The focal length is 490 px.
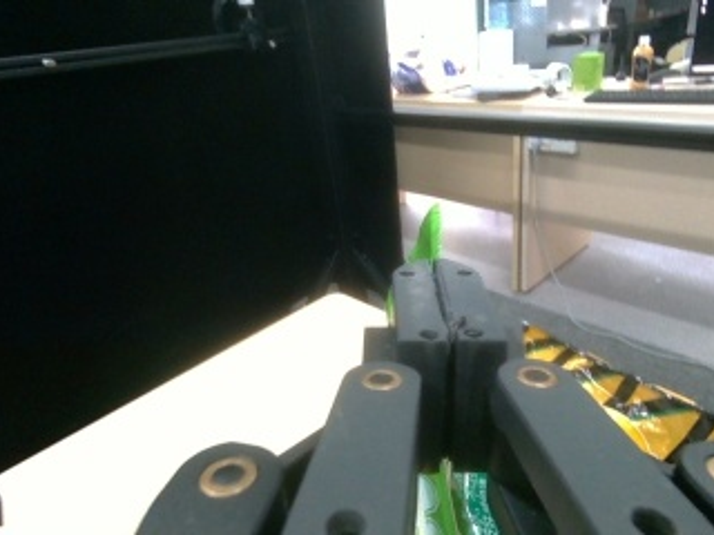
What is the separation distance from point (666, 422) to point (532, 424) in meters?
0.255

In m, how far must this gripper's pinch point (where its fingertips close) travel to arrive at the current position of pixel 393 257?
1.523

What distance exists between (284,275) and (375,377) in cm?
162.1

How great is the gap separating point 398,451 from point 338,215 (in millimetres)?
1638

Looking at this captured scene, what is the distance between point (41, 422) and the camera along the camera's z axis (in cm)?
130.7

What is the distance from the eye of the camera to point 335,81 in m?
1.486

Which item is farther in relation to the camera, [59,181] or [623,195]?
[623,195]

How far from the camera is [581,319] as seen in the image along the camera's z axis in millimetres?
1708

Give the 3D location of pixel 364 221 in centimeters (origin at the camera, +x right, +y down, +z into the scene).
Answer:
(3.0, -15.5, 165.6)

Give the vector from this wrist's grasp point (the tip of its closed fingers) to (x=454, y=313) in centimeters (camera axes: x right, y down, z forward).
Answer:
(0.1, 0.1, -2.6)

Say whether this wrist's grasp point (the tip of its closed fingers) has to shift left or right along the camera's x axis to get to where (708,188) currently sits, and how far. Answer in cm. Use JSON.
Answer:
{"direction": "right", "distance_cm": 97.2}

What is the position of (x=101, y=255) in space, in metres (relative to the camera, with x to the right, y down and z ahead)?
(-0.657, -0.032, 1.291)

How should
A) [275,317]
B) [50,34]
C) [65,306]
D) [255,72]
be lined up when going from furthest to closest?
[275,317]
[255,72]
[65,306]
[50,34]

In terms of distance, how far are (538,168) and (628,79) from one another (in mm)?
464

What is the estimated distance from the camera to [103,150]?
1.234 meters

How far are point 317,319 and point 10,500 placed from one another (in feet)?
1.365

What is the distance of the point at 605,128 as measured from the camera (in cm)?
99.6

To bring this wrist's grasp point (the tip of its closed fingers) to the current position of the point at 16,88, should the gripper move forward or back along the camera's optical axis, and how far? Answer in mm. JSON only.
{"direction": "forward", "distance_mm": 987}

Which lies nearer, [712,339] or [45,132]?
[45,132]

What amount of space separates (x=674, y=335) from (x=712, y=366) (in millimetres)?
171

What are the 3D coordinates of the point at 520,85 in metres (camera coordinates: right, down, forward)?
(0.586, -0.648, 1.688)

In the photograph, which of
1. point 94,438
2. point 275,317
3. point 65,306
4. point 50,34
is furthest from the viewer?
point 275,317

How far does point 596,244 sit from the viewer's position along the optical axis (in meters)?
2.199

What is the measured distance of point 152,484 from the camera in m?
0.521

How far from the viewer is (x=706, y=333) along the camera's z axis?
1.546 meters

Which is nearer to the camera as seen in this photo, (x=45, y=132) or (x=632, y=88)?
(x=45, y=132)

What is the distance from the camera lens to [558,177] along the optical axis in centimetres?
160.8
